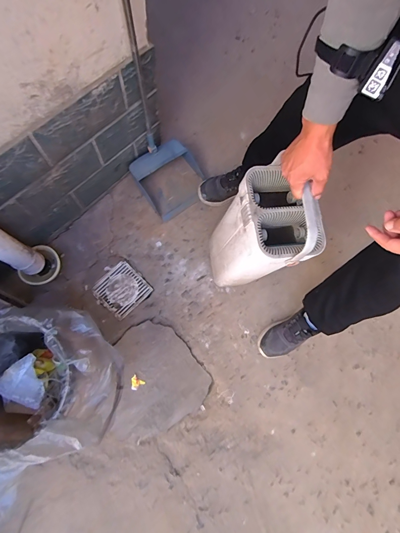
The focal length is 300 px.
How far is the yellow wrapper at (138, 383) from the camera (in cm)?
105.6
